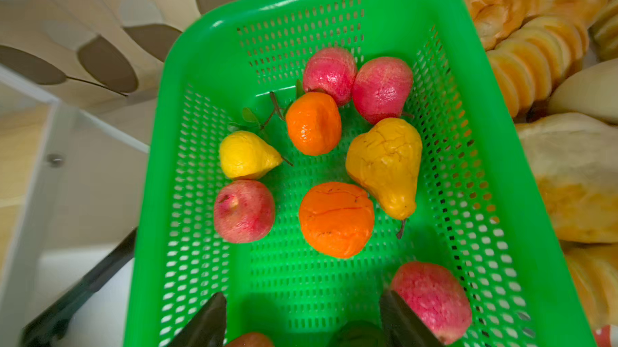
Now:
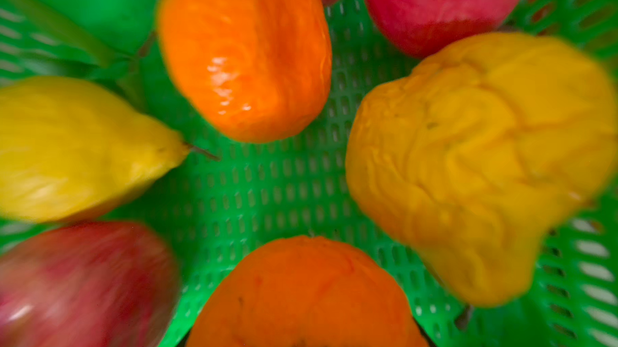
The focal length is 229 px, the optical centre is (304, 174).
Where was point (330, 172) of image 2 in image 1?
[341, 171]
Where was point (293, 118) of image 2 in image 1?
[326, 145]
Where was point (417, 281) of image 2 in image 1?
[380, 220]
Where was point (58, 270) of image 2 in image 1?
[249, 187]
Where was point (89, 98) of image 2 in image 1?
[257, 137]
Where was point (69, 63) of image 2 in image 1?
[243, 127]
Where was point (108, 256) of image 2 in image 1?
[260, 187]
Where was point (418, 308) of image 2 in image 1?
[382, 229]
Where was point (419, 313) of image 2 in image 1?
[383, 231]
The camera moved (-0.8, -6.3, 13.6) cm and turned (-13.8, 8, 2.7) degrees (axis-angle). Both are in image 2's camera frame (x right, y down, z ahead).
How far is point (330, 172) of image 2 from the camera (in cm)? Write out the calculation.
In image 1: (341, 171)
Lens distortion: small
Corrected for the turn = (341, 171) rotated by (13.8, -8, -2.7) degrees = (308, 114)
Parallax in y = 114 - 172 = -58 px
Pixels from centre = 114 - 174 = -60 px
Depth = (focal length * move down - pixels from centre * move ahead) / parallax = (229 * (-6.3) - (-60) * 13.6) / (-58) = (-1442.7 - (-816)) / (-58) = -626.7 / (-58) = 10.8 cm
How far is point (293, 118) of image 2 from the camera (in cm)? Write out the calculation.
In image 1: (326, 145)
Lens distortion: small
Corrected for the turn = (326, 145) rotated by (13.8, -8, -2.7) degrees = (291, 86)
Parallax in y = 86 - 118 = -32 px
Pixels from centre = 86 - 174 = -88 px
Depth = (focal length * move down - pixels from centre * move ahead) / parallax = (229 * (-6.3) - (-88) * 13.6) / (-32) = (-1442.7 - (-1196.8)) / (-32) = -245.9 / (-32) = 7.7 cm
